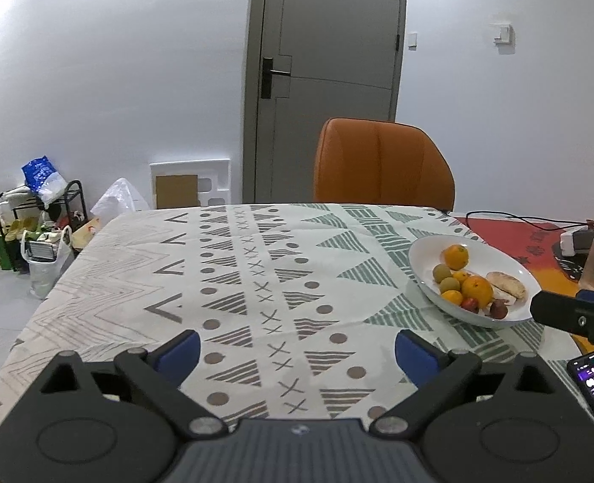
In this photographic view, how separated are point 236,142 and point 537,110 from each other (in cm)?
148.3

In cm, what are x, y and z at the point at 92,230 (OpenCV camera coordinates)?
(-112.9, -7.4, 148.9)

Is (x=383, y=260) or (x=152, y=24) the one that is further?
(x=152, y=24)

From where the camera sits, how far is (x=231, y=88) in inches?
61.29

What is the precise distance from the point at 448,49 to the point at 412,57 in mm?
340

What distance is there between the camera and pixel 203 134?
1.641m

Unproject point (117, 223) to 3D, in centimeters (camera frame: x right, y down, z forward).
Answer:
(-33.1, -3.8, 51.7)

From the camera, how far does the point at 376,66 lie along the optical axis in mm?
1627

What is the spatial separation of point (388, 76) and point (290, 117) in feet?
2.163

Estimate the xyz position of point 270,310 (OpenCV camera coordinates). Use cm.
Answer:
(-3.0, 7.5, 34.1)

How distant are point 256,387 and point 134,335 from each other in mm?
139

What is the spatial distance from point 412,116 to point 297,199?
2.770 ft

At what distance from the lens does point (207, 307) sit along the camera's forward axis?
13.04 inches

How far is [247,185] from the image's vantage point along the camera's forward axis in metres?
1.822

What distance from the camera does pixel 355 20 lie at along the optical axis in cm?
147.7

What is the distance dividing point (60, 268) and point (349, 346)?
1656 millimetres

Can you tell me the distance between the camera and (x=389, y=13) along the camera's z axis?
147.6 centimetres

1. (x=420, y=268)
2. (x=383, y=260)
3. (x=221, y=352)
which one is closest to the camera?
(x=221, y=352)

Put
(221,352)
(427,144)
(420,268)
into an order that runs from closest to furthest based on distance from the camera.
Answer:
(221,352) → (420,268) → (427,144)

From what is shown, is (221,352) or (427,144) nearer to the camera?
(221,352)

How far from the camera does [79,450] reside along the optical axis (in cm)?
4.0

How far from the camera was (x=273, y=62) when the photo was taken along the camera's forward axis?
1526 mm

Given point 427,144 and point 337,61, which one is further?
point 337,61
